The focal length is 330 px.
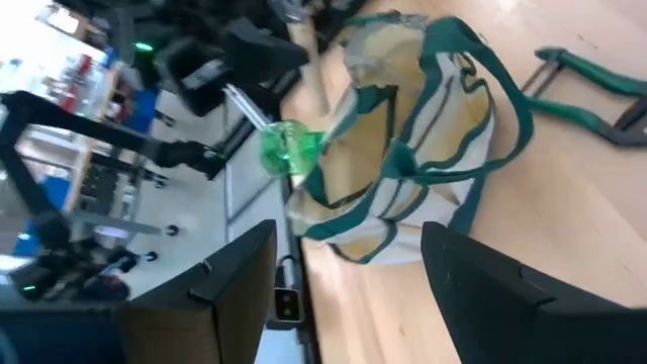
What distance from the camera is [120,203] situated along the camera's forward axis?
3638 millimetres

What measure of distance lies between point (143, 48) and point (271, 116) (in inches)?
15.03

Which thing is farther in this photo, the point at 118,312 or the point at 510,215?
the point at 510,215

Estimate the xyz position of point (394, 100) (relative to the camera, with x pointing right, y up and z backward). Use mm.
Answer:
(66, 73, -300)

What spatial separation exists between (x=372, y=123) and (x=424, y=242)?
213mm

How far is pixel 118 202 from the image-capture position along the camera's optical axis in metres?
3.636

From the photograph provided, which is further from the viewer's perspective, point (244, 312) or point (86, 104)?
point (86, 104)

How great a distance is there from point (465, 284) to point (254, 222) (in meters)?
2.358

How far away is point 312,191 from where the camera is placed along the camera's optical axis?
287 mm

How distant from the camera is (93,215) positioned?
3.084m

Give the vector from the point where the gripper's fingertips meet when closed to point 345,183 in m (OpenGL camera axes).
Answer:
(0.010, 0.015, -0.186)

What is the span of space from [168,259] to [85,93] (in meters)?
2.427

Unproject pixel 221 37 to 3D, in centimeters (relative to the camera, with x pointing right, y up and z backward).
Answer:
(-8.4, 11.9, -27.3)

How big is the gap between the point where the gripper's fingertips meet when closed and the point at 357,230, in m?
0.123

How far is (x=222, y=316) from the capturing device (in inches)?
2.41

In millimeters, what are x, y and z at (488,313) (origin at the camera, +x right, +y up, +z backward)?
(37, -29, -71)

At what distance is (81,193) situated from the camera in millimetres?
3240

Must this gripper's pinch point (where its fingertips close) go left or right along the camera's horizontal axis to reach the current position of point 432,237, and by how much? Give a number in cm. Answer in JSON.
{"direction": "right", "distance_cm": 2.2}

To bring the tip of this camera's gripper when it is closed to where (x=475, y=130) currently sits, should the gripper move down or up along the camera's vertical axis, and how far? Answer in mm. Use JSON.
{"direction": "up", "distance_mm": 53}

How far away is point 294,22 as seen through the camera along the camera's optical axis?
257 mm

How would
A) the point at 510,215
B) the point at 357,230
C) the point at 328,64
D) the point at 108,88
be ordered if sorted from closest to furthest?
the point at 357,230 → the point at 510,215 → the point at 328,64 → the point at 108,88

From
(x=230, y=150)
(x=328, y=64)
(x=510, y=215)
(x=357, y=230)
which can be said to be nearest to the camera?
(x=357, y=230)

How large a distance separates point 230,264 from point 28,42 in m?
5.688

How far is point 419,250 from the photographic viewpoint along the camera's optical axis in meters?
0.277

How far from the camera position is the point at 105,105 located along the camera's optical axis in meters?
3.808

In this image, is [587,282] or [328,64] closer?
[587,282]

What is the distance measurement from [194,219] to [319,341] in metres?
3.139
